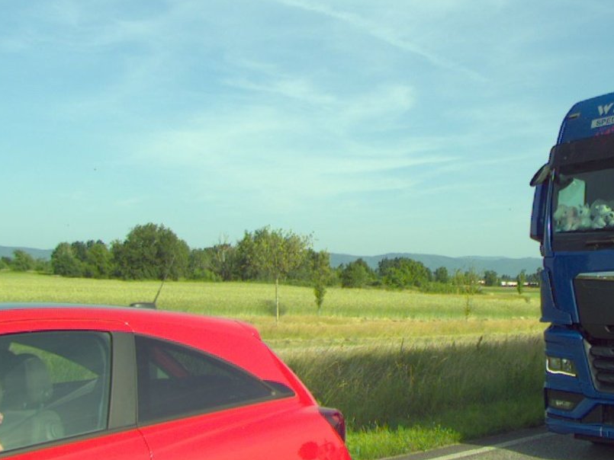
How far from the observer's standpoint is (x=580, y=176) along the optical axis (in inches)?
314

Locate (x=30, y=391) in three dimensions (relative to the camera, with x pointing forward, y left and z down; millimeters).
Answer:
(3792, 1434, 808)

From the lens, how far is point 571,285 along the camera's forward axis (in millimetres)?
7700

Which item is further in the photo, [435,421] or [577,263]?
[435,421]

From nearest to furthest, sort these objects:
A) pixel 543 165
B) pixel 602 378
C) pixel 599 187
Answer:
pixel 602 378
pixel 543 165
pixel 599 187

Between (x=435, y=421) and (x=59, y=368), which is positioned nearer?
(x=59, y=368)

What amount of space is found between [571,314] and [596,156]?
1538 millimetres

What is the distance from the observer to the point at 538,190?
8.41 metres

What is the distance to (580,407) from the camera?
754cm

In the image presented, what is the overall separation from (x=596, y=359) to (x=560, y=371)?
391 mm

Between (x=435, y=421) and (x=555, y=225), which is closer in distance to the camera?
(x=555, y=225)

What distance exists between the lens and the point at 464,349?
19.2 metres

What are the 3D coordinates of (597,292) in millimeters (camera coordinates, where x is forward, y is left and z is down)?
(7517, -2821, 604)

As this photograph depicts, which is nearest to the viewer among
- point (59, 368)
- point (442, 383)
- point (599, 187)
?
point (59, 368)

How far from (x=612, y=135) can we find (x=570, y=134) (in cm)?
46

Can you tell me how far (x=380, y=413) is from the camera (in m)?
10.4

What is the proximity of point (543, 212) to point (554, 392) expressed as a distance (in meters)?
1.88

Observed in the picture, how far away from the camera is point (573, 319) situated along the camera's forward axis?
7856 mm

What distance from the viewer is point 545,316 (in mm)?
7888

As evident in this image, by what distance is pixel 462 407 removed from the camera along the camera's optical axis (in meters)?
11.5

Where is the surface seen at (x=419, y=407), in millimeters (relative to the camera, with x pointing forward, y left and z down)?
(11707, -1750, 2685)

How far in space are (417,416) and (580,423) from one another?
3878 millimetres

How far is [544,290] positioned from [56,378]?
6.17 m
